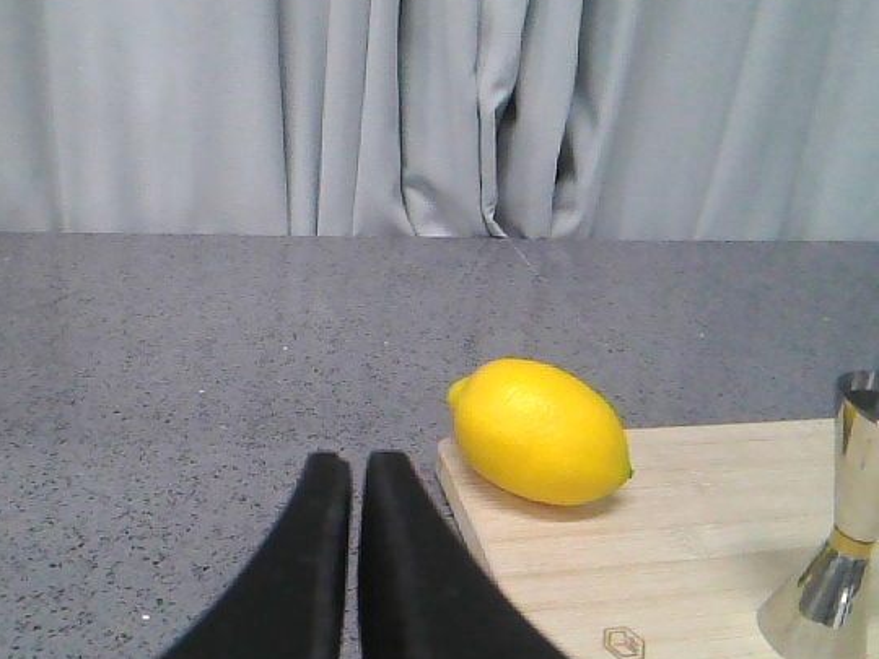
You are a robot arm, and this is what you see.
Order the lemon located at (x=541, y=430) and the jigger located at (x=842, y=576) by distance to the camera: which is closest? The jigger
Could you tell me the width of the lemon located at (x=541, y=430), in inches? Approx. 3.2 inches
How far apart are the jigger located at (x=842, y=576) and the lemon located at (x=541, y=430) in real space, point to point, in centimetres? Approx. 12.6 centimetres
